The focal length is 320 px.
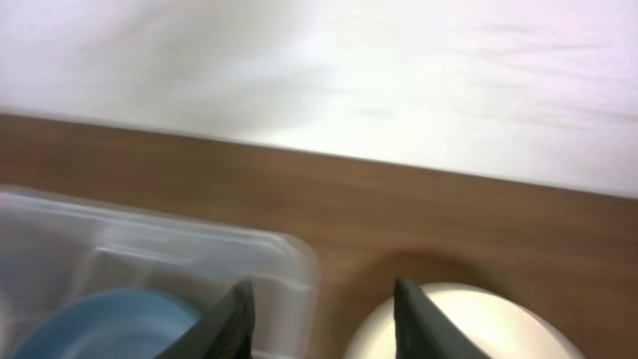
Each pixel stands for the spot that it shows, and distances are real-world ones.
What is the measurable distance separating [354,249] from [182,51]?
260mm

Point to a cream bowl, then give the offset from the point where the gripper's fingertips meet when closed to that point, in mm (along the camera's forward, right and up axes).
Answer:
(469, 319), offset (213, 147, -101)

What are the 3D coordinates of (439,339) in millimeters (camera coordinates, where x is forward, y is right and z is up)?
(62, 24, -31)

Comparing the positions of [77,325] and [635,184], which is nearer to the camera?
[77,325]

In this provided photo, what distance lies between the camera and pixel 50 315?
0.348 meters

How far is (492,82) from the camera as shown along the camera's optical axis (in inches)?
9.98

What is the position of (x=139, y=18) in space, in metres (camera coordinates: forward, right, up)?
(0.254, -0.140, 0.127)

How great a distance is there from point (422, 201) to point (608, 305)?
206 mm

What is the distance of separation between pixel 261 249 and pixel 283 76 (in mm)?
190

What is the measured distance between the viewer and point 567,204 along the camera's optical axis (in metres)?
0.367

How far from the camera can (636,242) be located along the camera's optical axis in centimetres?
34.7

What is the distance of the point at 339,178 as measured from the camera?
0.396 meters

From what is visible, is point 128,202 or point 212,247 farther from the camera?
point 128,202

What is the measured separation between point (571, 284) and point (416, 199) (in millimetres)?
178

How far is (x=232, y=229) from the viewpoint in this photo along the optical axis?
0.376m

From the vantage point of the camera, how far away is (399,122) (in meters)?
0.322

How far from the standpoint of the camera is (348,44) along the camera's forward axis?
24.5cm

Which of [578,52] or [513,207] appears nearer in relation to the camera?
[578,52]
